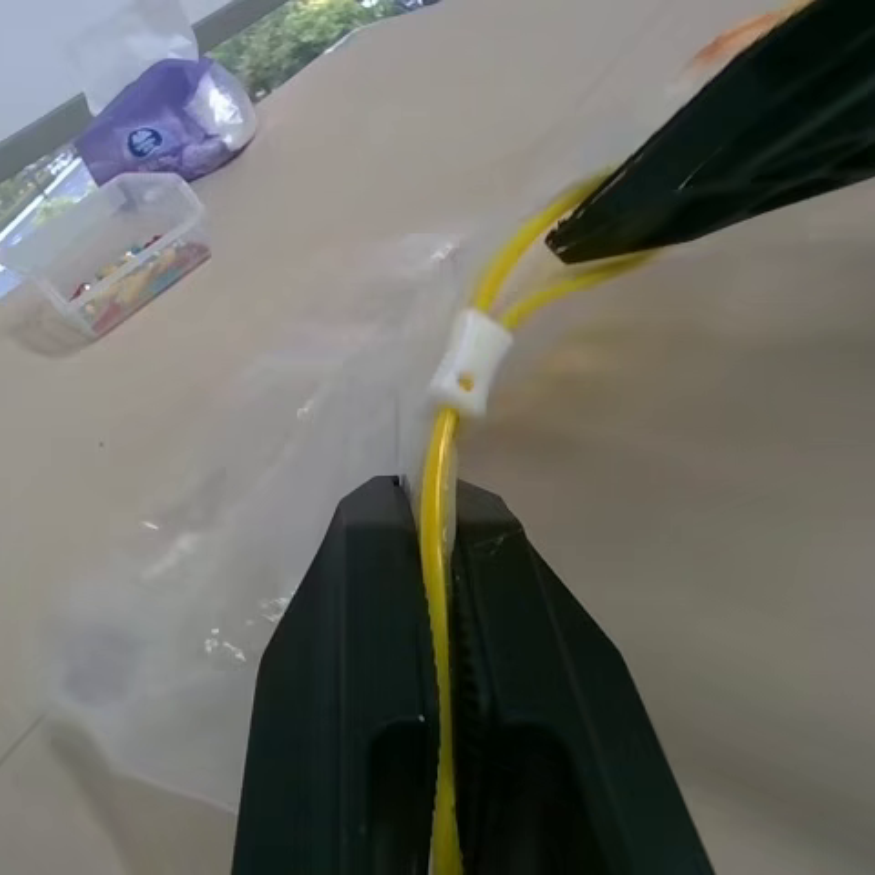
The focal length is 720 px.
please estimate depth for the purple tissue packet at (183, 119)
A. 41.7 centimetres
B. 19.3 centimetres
A. 41.7 centimetres
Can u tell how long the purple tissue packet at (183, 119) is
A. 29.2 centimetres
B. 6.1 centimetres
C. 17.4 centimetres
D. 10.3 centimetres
D. 10.3 centimetres
